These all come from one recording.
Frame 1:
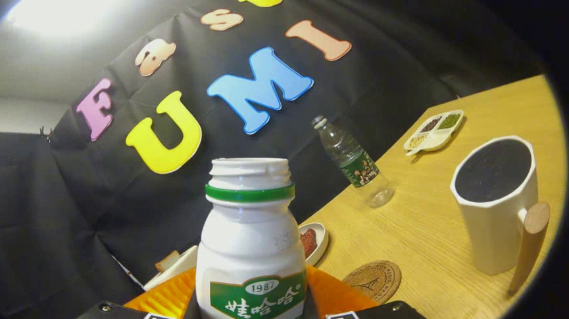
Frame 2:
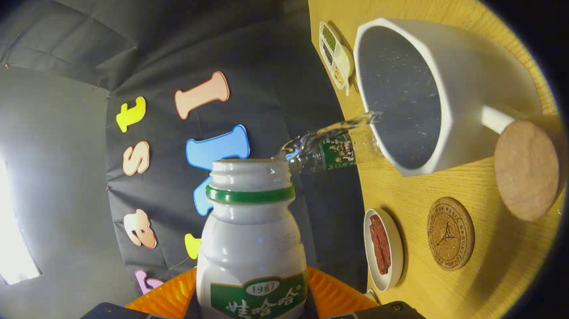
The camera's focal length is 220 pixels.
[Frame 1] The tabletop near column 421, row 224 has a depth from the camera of 245 millimetres.
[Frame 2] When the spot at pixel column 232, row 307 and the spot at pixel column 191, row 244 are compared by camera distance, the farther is the spot at pixel column 191, row 244.
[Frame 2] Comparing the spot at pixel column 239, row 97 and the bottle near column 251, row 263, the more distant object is the spot at pixel column 239, row 97.
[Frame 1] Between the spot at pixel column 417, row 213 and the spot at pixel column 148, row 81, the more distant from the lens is the spot at pixel column 148, row 81.
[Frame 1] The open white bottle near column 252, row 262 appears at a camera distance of 78 millimetres.
